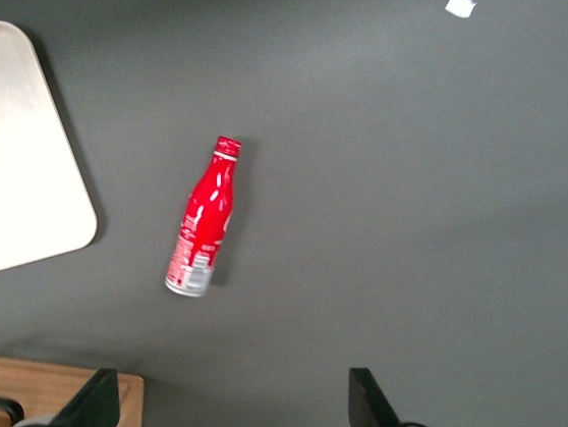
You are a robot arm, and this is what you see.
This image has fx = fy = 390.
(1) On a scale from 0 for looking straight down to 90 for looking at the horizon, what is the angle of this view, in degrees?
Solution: 9 deg
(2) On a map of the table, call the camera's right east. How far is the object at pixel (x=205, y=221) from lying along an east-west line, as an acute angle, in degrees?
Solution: 71 deg
